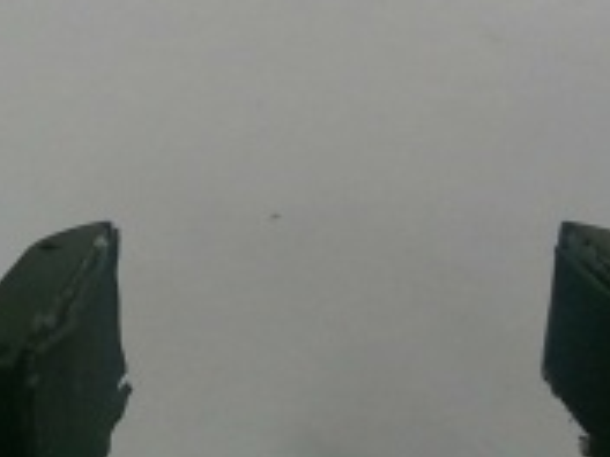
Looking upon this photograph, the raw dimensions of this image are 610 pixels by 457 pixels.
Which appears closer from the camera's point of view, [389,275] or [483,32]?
[389,275]

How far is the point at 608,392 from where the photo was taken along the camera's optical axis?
86 mm

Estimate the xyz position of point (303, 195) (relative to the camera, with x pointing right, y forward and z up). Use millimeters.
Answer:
(-1, 183, 8)

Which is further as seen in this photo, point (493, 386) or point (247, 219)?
point (247, 219)

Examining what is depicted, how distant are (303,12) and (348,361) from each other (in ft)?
0.405

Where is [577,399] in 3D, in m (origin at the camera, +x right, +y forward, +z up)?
(0.033, 0.093, -0.021)

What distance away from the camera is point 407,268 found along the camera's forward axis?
0.558 feet

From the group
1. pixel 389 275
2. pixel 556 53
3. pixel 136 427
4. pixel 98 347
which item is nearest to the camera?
pixel 98 347

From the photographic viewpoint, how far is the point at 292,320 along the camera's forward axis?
0.160 metres

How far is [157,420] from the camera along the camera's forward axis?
0.144m

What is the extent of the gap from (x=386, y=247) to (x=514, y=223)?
0.032 m

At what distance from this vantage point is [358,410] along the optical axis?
0.147 m

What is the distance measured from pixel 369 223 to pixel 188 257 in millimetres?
43

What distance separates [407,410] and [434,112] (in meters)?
0.089

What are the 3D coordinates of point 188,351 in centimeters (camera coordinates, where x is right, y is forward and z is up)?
(-2.4, 15.4, -2.5)

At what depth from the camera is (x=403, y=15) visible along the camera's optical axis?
23.3cm

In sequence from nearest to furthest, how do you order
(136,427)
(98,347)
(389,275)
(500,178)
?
(98,347)
(136,427)
(389,275)
(500,178)

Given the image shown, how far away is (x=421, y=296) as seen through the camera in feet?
0.543

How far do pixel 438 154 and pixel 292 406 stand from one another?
0.080m

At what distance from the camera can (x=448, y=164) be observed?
0.630ft

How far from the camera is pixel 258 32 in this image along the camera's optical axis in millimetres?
225

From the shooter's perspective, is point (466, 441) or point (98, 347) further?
point (466, 441)

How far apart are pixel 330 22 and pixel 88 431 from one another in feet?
0.573
